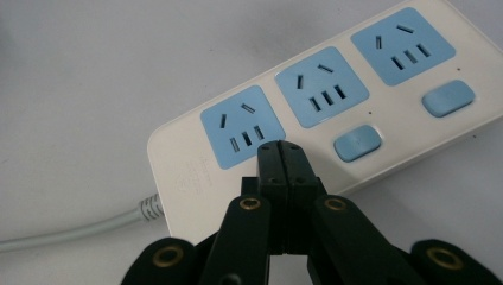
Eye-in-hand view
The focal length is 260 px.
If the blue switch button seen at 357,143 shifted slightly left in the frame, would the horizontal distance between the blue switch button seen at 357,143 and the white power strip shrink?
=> yes
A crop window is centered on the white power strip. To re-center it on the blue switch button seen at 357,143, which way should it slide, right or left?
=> right
